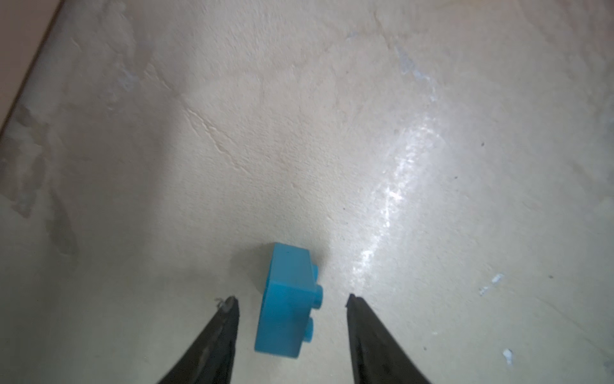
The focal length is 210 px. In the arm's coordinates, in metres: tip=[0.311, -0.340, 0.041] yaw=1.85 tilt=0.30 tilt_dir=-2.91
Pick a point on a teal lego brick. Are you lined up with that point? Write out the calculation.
Teal lego brick: pixel (285, 306)
Going straight down, the gripper lands at: (297, 307)
Offset right in the picture ≈ -0.004 m
Offset up in the picture ≈ 0.011 m
Picture right, in the arm's axes = (cos(yaw), sin(yaw)) = (cos(1.85), sin(1.85)) = (-0.276, 0.961)
Picture up, in the arm's axes = (-sin(yaw), cos(yaw)) = (-0.961, -0.276)
Move = offset right × picture right + offset up × picture up = -0.004 × (-0.276, 0.961) + 0.011 × (-0.961, -0.276) = (-0.009, -0.007) m
Goal = tip + move = (0.311, -0.340) + (-0.009, -0.007) = (0.302, -0.347) m
Length of the move = √((-0.009)² + (-0.007)²) = 0.011 m
Lined up (within 0.02 m)? 0.011 < 0.02, so yes
